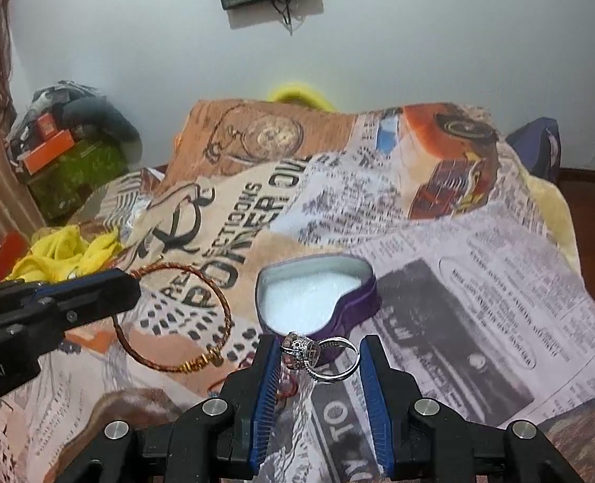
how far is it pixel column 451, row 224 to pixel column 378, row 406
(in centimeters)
My estimate is 30.2 centimetres.
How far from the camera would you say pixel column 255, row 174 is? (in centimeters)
45.8 centimetres or so.
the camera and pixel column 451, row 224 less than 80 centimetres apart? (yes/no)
Yes.
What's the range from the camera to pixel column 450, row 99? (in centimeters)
Around 126.4 centimetres.
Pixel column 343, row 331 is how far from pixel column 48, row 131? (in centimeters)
165.4 centimetres or so.
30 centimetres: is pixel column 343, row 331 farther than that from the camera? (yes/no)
No.
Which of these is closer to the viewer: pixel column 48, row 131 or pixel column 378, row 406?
Pixel column 378, row 406, I think.
